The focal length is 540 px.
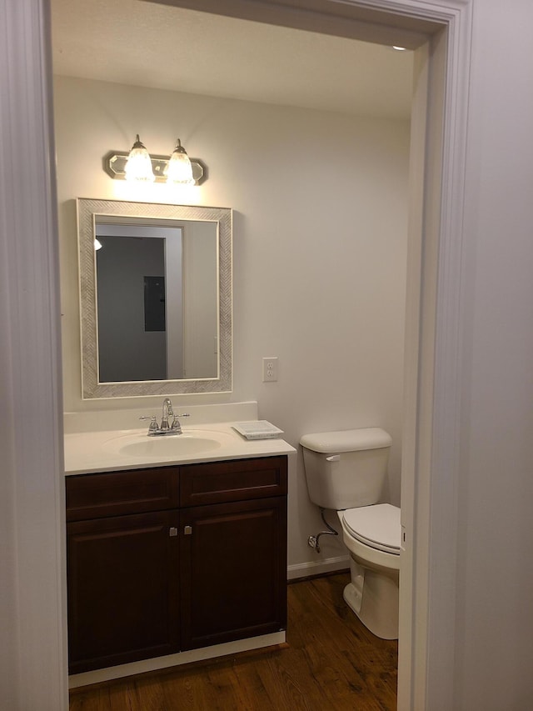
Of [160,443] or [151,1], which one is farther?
[160,443]

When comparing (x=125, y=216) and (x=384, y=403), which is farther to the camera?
(x=384, y=403)

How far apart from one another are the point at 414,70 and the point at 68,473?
164 centimetres

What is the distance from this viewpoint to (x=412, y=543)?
1.27m

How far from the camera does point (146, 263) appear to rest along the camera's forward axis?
8.12 ft

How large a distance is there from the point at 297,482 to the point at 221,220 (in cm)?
140

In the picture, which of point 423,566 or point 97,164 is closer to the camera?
point 423,566

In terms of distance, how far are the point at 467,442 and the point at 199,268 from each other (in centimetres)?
167

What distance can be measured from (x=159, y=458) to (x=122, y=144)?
1.39m

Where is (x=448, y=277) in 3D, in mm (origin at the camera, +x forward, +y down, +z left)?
(1172, -168, -395)

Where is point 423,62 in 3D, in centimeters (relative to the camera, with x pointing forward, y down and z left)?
(121, -66, -35)

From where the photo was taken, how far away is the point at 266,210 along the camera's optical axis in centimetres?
267

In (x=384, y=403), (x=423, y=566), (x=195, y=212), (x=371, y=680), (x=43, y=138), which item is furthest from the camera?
(x=384, y=403)

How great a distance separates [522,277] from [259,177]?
1680 mm

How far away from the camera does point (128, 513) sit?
2.03 m

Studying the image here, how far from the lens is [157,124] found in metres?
2.43

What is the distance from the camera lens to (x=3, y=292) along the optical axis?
3.04 feet

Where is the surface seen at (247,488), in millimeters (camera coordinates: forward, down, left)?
(2193, 539, 76)

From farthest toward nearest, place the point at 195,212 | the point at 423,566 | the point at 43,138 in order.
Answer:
the point at 195,212 → the point at 423,566 → the point at 43,138

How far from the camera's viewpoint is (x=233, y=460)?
2.15 metres

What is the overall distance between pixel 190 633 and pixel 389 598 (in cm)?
89

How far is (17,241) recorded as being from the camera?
0.93 meters

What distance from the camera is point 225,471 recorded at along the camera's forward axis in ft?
7.06
